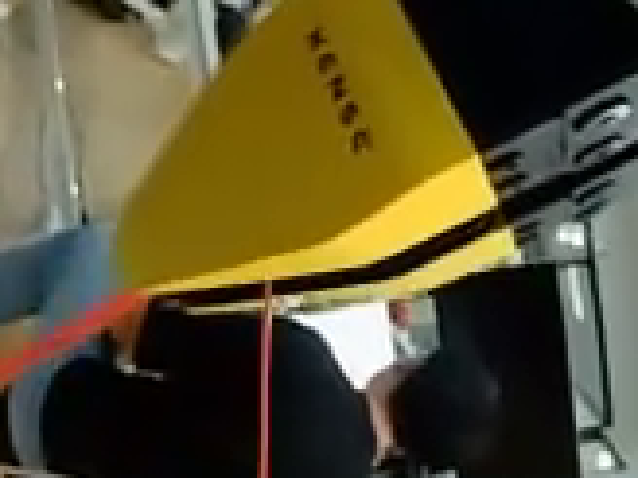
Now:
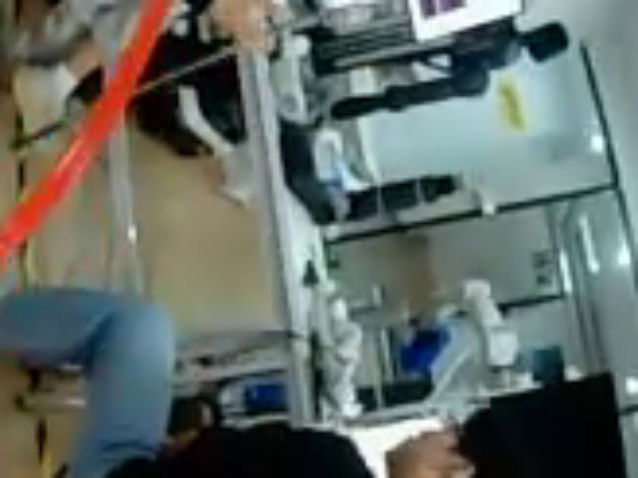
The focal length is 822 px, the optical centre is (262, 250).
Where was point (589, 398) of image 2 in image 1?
[531, 283]
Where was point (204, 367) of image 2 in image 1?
hidden
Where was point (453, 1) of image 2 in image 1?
out of view
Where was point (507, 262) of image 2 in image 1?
hidden
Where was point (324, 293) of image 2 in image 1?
hidden
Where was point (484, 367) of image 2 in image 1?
hidden
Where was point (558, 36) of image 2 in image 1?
out of view
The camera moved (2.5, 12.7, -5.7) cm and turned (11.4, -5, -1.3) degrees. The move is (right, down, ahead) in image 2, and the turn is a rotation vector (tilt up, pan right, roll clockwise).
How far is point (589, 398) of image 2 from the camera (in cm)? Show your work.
Match in image 1: (531, 283)
Lens distortion: too large to triangulate
Depth by eye ≈ 199.1 cm
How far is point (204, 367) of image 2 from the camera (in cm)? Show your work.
Match in image 1: hidden, so can't triangulate
Depth by eye ≈ 194.4 cm
